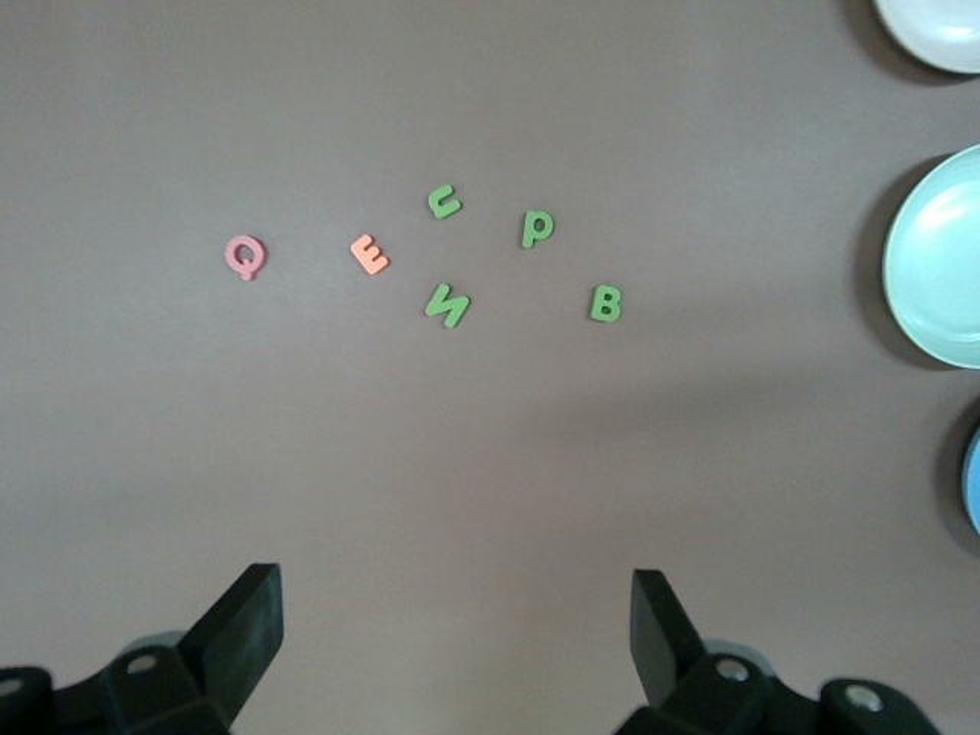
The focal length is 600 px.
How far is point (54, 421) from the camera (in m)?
0.547
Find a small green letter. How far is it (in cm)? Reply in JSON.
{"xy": [539, 222], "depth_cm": 53.1}
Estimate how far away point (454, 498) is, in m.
0.566
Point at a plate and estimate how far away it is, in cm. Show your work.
Pixel: (930, 268)
Edges: (931, 172), (931, 354)
Size in the image = 354 - 172 = 182 px
True size ≈ 16.0 cm
Depth = focal length * true size / size in the image = 600 * 16.0 / 182 = 52.7 cm
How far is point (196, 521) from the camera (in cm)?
56.4
